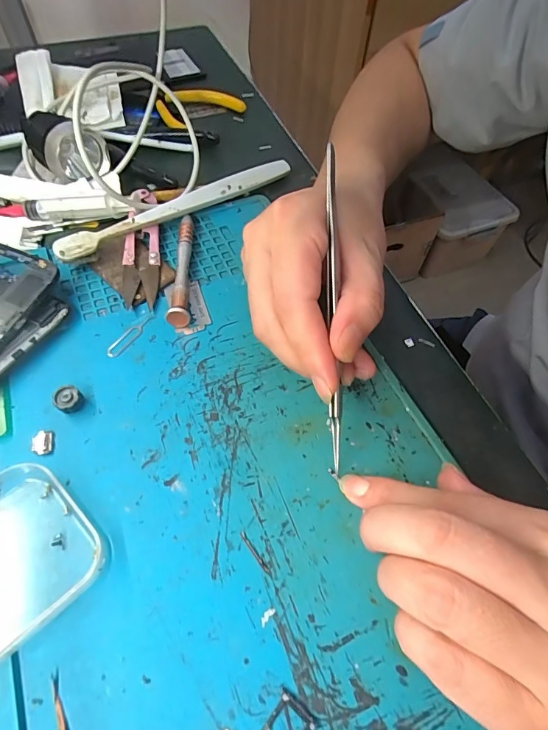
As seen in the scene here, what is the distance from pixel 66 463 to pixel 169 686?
0.348ft

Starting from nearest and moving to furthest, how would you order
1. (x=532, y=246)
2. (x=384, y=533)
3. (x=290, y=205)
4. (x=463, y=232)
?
(x=384, y=533), (x=290, y=205), (x=463, y=232), (x=532, y=246)

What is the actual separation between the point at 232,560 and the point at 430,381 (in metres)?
0.144

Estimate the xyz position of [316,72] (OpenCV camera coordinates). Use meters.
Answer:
(0.082, -0.567, 0.794)

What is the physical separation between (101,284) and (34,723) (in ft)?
0.706

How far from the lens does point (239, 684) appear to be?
6.22 inches

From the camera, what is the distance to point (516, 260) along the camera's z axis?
1.319 m

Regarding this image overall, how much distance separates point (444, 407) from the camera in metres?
0.228

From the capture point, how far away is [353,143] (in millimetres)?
270

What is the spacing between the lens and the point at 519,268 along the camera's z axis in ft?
4.358

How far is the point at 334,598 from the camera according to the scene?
17.4 cm

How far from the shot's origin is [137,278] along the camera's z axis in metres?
0.258

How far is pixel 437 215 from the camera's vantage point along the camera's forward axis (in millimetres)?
1097

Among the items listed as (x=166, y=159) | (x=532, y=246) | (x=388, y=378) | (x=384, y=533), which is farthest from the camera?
(x=532, y=246)

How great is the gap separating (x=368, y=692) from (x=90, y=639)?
0.111 metres

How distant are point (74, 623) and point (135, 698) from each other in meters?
0.037

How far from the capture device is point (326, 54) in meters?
0.727

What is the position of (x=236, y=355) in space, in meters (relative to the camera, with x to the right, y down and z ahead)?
(-0.022, -0.006, 0.238)

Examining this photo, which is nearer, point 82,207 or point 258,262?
point 258,262

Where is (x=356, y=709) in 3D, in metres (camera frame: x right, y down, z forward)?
(0.031, 0.131, 0.155)

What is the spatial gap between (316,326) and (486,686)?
0.455 ft

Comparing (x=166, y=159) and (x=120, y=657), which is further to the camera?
(x=166, y=159)

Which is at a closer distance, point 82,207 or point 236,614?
point 236,614
